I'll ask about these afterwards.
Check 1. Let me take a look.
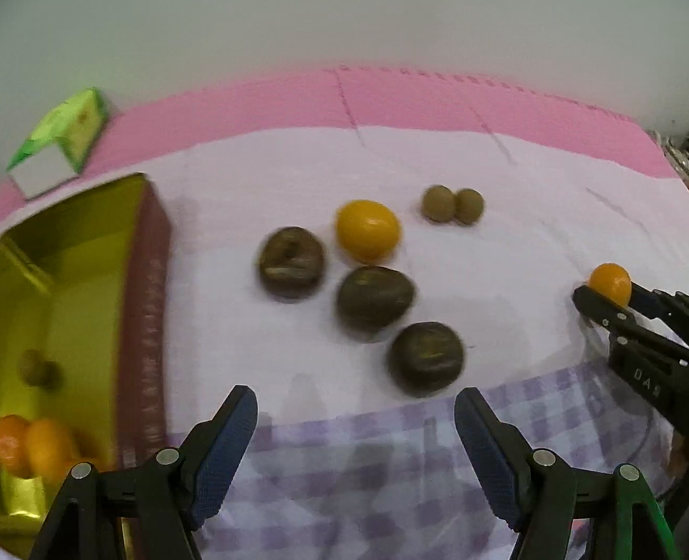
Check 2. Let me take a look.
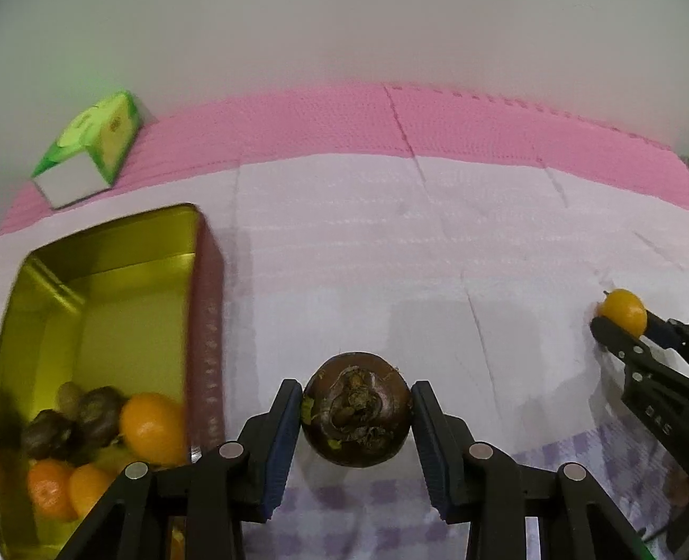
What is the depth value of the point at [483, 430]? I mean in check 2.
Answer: 15.1cm.
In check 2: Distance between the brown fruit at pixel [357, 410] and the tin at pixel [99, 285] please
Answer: 22.4cm.
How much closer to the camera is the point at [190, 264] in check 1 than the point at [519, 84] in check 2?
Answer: 13.3cm.
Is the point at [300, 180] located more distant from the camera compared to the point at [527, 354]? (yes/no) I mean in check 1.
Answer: Yes.
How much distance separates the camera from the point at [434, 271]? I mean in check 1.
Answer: 20.1cm.
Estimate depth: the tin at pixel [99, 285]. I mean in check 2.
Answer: 20.2cm.
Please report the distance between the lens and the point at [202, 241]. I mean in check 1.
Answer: 20.8cm.
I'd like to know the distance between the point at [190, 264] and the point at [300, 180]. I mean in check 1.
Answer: 10.3cm.
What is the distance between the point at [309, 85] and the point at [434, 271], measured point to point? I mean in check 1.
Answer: 27.1cm.
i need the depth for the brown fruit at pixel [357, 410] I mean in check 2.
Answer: 10.0cm.
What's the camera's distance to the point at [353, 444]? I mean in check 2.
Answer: 9.9cm.
